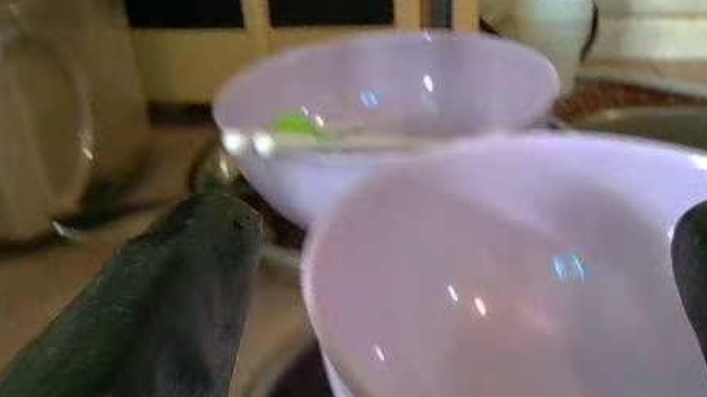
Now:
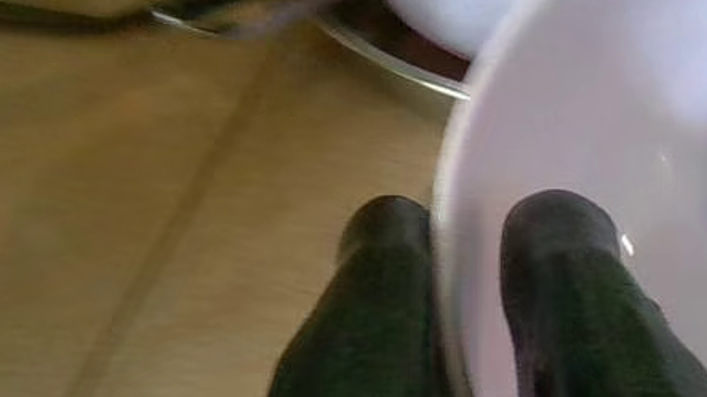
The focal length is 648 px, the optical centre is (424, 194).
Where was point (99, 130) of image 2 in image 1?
[14, 335]
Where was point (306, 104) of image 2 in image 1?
hidden
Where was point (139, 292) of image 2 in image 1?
out of view
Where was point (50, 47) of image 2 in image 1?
out of view
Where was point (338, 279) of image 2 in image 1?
on the gripper
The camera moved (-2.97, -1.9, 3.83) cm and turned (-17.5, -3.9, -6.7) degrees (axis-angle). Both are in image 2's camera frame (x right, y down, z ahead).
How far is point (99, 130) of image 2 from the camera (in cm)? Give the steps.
In image 1: (14, 335)
Lens distortion: small
With the camera's turn undone = (14, 335) rotated by (17.5, 3.9, 6.7) degrees = (75, 90)
Shift in y = 90 - 130 = -40 px
Pixels from centre = 90 - 194 = -104 px
Depth = (focal length * move down - pixels from centre * move ahead) / shift = (648 * (-1.9) - (-104) * 3.83) / (-40) = (-1231.2 - (-398.32)) / (-40) = -832.88 / (-40) = 20.8 cm
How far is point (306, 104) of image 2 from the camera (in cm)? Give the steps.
In image 1: hidden, so can't triangulate
Depth ≈ 22.3 cm
